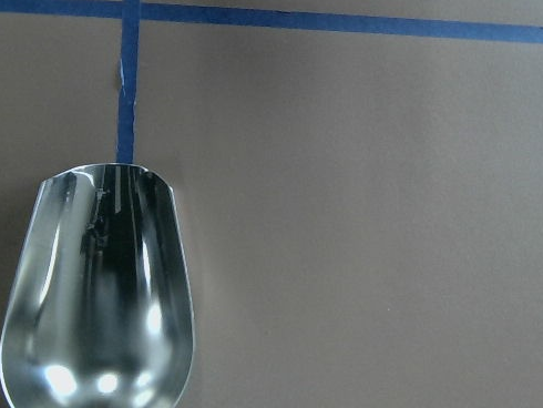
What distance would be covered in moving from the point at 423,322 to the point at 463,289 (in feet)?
0.10

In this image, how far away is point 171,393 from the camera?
27.3 cm

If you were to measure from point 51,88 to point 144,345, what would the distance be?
0.16m

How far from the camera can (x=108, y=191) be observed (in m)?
0.29

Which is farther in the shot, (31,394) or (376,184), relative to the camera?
(376,184)

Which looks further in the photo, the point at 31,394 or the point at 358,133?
the point at 358,133

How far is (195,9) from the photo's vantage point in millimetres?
299

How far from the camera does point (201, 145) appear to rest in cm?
30.2

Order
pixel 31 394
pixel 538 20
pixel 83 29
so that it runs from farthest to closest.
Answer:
pixel 538 20 > pixel 83 29 > pixel 31 394

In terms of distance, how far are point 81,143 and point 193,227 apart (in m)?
0.08

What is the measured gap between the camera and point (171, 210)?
291mm

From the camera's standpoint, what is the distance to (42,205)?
276mm

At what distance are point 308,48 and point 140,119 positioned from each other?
10.8cm

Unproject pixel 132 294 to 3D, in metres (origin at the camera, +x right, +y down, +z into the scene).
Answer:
(-0.076, 0.049, 0.279)

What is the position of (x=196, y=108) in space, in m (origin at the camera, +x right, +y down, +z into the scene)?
(-0.044, -0.057, 0.301)

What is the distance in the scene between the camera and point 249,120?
0.30 metres

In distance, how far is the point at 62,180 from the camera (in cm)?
28.2

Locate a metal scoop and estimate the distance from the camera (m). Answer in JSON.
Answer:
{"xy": [99, 307], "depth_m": 0.276}
